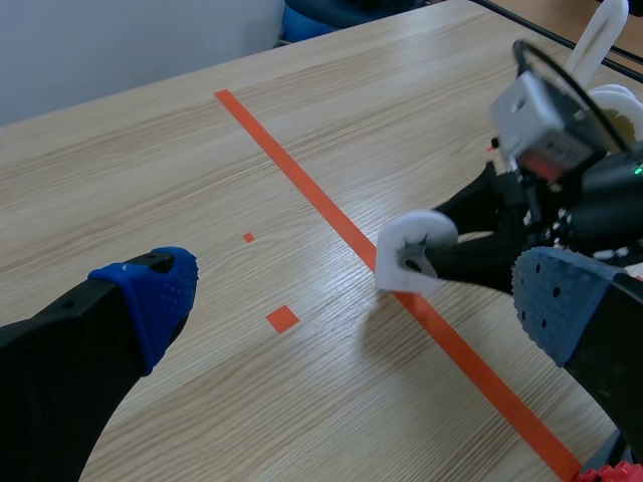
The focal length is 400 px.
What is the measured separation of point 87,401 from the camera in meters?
0.075

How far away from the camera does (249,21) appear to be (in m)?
1.496

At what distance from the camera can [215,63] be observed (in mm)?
1462

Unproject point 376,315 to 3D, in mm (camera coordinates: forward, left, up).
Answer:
(329, -42, -56)

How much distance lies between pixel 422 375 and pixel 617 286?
23.8 cm

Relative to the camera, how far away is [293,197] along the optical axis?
0.406 metres

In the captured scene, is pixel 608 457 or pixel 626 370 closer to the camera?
pixel 626 370

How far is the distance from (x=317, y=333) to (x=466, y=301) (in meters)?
0.132

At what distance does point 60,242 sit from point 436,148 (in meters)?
0.405

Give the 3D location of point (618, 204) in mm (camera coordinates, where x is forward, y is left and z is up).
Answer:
(201, -151, 23)

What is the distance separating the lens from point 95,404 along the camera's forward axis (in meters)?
0.077

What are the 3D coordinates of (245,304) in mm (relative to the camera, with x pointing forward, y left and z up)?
(329, 66, -46)

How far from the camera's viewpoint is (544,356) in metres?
0.313

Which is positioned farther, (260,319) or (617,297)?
(260,319)

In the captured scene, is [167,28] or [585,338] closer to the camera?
[585,338]

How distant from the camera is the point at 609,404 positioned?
0.084m

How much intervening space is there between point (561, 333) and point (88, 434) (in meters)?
0.106

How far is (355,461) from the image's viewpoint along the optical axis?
26.2 centimetres

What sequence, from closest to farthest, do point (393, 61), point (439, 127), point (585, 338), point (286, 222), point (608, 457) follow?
point (585, 338) → point (608, 457) → point (286, 222) → point (439, 127) → point (393, 61)

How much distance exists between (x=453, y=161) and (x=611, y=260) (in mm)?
264

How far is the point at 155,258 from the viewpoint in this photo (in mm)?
98

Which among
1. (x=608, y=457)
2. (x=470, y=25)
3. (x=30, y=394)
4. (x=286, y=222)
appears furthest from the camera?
(x=470, y=25)

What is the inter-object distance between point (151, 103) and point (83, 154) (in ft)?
0.358
